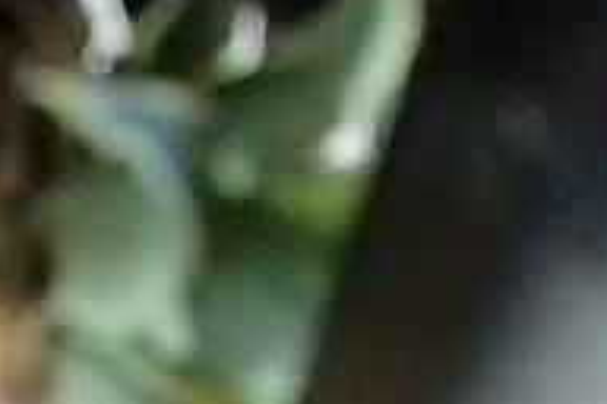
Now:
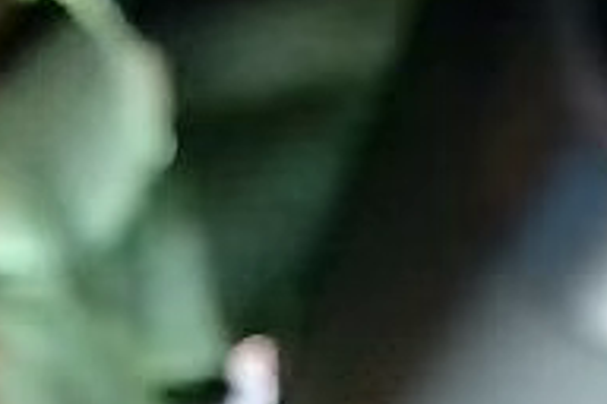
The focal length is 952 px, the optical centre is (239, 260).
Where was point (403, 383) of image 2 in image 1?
on the gripper
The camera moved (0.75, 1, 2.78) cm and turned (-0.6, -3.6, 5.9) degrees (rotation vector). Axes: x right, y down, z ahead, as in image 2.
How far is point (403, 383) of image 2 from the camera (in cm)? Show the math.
Same point in image 1: it moves with the camera, so can't triangulate
Estimated depth: about 6.5 cm
